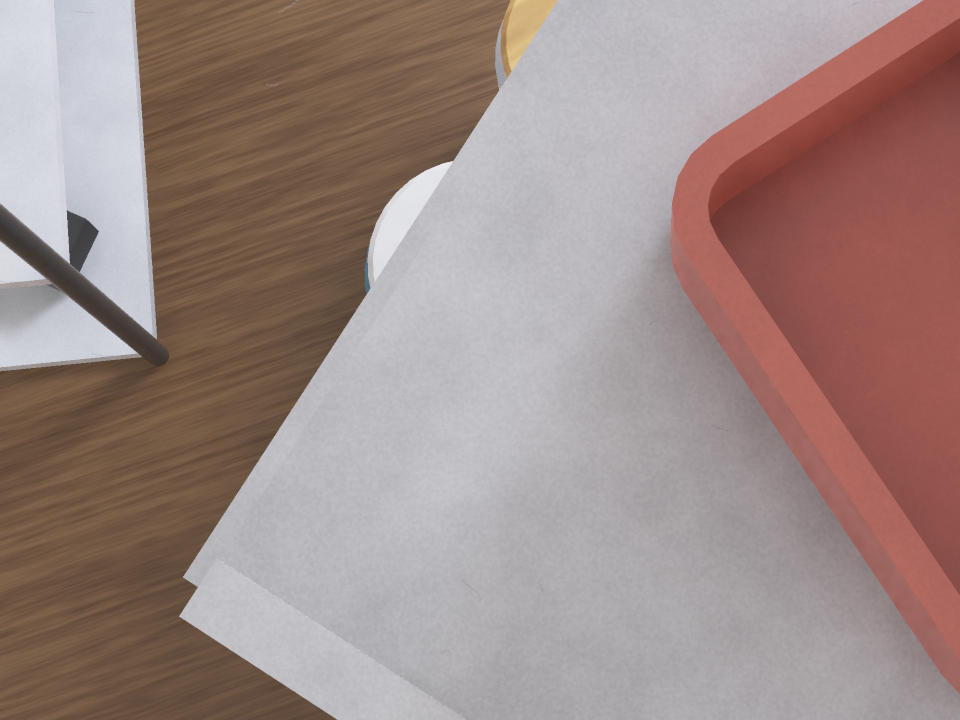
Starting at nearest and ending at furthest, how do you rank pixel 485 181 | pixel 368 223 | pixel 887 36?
pixel 887 36
pixel 485 181
pixel 368 223

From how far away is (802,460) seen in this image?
17.22 inches

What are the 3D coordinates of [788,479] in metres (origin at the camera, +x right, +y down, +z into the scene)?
(0.056, 0.022, 0.443)

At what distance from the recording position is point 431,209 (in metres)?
0.46

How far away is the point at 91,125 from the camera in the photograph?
93.9 cm

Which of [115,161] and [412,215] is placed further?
[115,161]

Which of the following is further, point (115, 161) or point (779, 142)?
point (115, 161)

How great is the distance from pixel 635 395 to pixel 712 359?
1.6 centimetres

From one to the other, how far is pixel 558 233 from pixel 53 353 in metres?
0.51

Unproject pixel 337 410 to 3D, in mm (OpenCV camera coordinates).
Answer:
(-26, 9, 451)

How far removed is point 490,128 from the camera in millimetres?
458

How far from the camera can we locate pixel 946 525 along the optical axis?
437 millimetres

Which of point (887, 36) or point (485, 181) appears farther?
point (485, 181)

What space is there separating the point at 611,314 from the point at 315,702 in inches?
3.53

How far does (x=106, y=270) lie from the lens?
0.93 meters

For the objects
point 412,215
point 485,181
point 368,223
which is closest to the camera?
point 485,181

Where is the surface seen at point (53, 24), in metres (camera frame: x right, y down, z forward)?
(-0.141, -0.111, 0.802)

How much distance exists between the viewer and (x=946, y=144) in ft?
1.47

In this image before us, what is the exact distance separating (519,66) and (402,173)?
0.48 m

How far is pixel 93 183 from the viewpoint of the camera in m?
0.94

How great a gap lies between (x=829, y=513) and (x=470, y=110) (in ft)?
1.70

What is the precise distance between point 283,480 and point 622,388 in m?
0.07

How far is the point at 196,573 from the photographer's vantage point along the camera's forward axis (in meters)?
0.45
